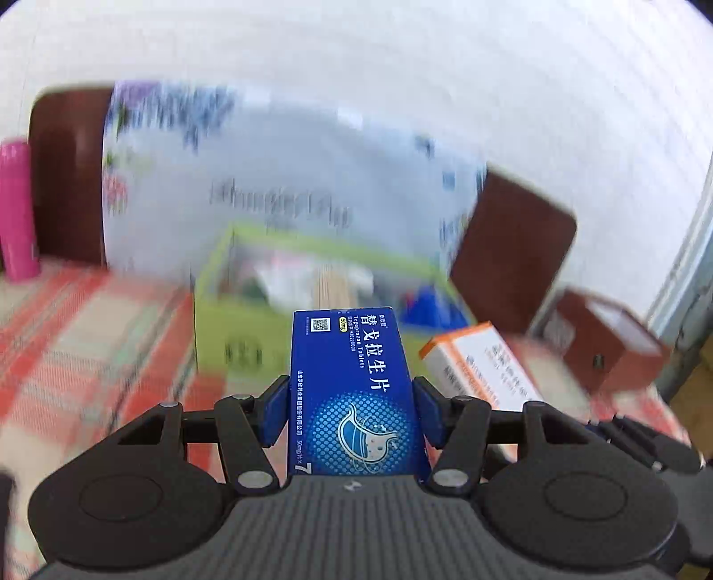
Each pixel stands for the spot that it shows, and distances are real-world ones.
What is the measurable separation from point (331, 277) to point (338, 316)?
174mm

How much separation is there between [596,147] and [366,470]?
0.58 m

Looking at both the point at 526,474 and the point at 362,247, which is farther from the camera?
the point at 362,247

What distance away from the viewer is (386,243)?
417 mm

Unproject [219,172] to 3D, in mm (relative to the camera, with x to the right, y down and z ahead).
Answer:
(-152, -149, 339)

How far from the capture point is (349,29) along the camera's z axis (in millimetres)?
287

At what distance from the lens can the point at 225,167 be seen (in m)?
0.34

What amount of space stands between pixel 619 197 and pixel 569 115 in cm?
20.6

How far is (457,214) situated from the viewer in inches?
16.08

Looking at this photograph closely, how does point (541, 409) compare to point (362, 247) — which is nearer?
point (541, 409)

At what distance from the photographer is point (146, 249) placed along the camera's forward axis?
1.226ft

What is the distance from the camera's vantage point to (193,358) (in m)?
0.30

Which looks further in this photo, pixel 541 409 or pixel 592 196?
pixel 592 196

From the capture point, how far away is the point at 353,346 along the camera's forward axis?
142mm

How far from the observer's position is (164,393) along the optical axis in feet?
0.84

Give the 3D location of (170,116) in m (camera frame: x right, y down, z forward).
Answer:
(-0.205, -0.210, 0.292)

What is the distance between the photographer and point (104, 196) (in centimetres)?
32.0

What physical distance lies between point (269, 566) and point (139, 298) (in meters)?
0.40

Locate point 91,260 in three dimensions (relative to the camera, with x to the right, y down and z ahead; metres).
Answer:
(-0.373, -0.059, 0.365)

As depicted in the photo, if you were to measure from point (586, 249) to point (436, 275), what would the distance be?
1.078 ft

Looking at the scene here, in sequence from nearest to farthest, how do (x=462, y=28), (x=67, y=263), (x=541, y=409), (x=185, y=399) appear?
(x=541, y=409), (x=185, y=399), (x=462, y=28), (x=67, y=263)

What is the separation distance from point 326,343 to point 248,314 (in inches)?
5.43

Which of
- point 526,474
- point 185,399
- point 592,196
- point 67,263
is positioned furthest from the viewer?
point 592,196
